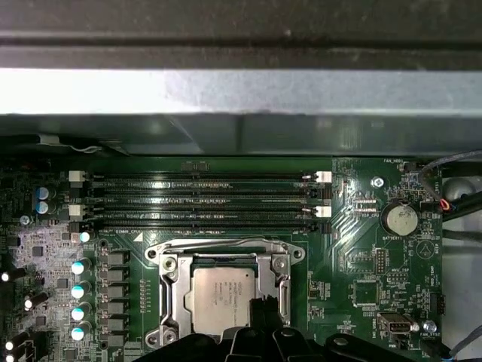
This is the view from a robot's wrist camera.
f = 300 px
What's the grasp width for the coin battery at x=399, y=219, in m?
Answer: 0.023 meters
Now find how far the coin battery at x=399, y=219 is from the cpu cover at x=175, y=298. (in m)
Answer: 0.150 meters
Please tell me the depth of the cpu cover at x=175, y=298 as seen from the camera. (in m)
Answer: 0.187 meters
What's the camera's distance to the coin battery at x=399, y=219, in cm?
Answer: 18.8 centimeters
